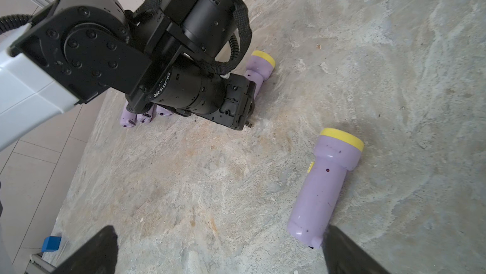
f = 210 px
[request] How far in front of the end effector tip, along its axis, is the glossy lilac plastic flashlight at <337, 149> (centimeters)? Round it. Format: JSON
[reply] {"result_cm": 13}
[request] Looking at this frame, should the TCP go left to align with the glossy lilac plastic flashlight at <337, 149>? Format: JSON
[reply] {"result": false}
